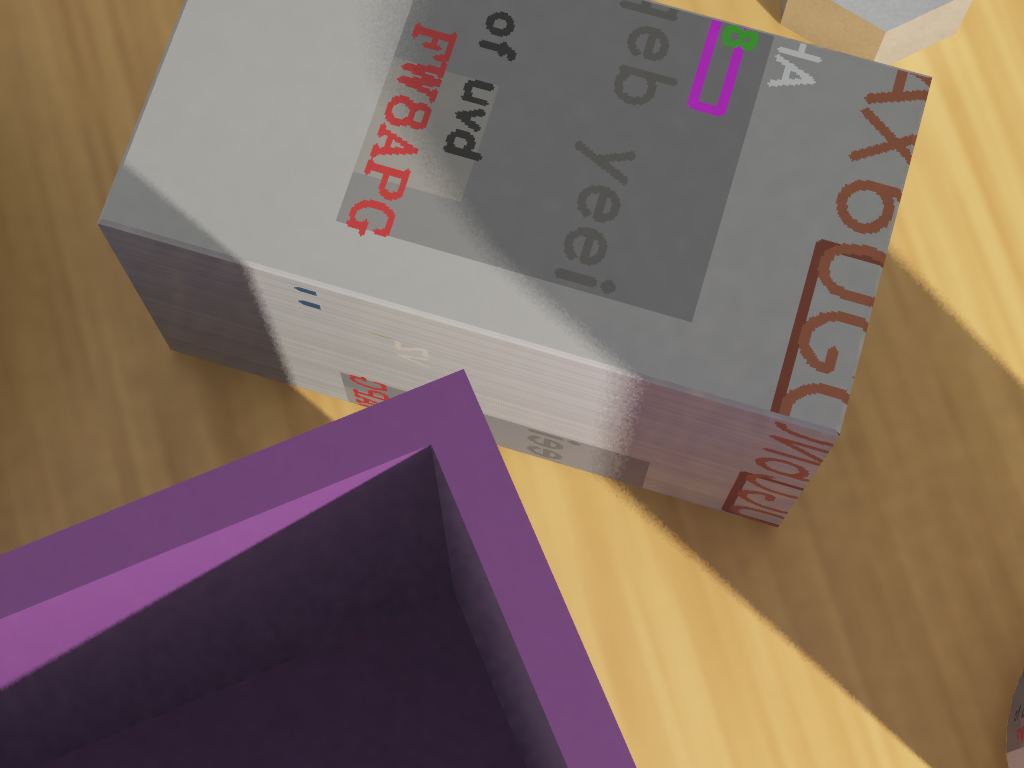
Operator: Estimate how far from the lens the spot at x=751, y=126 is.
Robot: 32 cm.
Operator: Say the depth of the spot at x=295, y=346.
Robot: 35 cm.
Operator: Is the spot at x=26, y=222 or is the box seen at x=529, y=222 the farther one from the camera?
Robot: The spot at x=26, y=222.
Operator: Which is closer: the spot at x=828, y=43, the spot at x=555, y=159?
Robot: The spot at x=555, y=159.
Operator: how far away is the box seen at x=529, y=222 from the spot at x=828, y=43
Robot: 12 cm.
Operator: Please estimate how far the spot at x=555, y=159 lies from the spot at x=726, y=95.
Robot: 3 cm.
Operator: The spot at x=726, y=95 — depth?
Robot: 32 cm.
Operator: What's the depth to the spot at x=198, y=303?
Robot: 34 cm.
